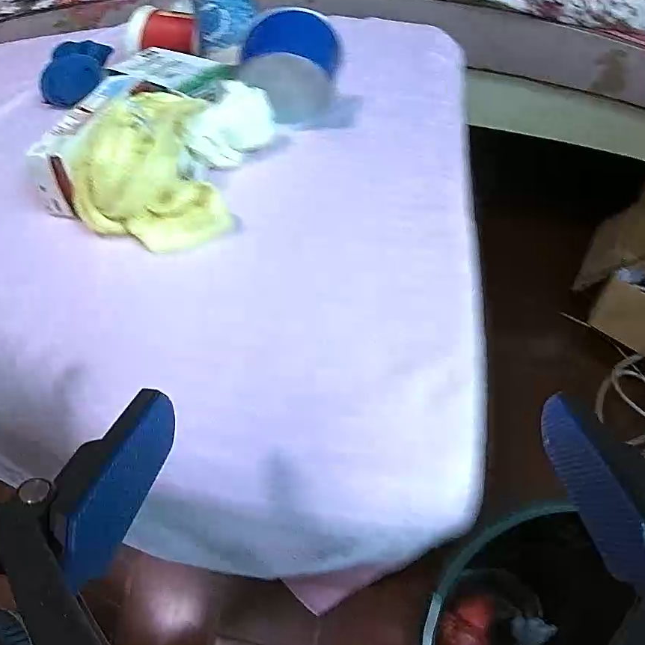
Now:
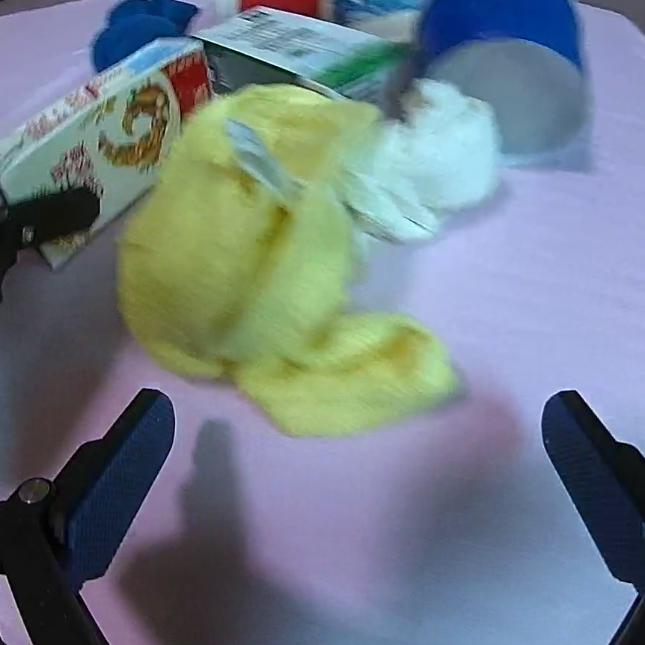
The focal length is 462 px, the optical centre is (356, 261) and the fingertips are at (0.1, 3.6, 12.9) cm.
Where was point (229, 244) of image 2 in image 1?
[124, 153]
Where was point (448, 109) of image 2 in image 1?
[237, 94]
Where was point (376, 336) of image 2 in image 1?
[191, 193]
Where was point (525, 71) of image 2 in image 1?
[289, 71]
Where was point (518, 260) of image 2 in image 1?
[285, 173]
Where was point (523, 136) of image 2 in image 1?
[293, 109]
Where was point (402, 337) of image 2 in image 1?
[202, 191]
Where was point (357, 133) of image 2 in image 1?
[191, 109]
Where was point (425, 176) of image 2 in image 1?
[228, 130]
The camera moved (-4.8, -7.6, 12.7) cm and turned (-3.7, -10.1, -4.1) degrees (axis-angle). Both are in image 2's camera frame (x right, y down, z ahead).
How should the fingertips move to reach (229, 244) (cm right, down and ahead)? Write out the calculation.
In image 1: (124, 153)
Lens distortion: too large to triangulate
Depth by eye ≈ 10.5 cm
Right of the camera = (x − centre x) × depth ÷ focal length = (229 − 356) × 10.5 ÷ 462 = -2.9 cm
Down from the camera = (y − centre y) × depth ÷ focal length = (244 − 261) × 10.5 ÷ 462 = -0.4 cm
Offset = (right, down, depth) − fingertips = (-2.9, -0.4, 10.5) − (0.1, 3.6, 12.9) = (-3.0, -4.0, -2.4) cm
Is that point where the fingertips would close? no
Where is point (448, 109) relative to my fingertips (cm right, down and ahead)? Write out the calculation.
In image 1: (237, 94)
Lens distortion: too large to triangulate
Depth by eye ≈ 14.4 cm
Right of the camera ≈ 3.0 cm
Down from the camera ≈ -5.0 cm
Offset = (right, down, depth) − fingertips = (3.0, -5.0, 14.4) − (0.1, 3.6, 12.9) = (2.9, -8.6, 1.5) cm
Is that point where the fingertips would close? no
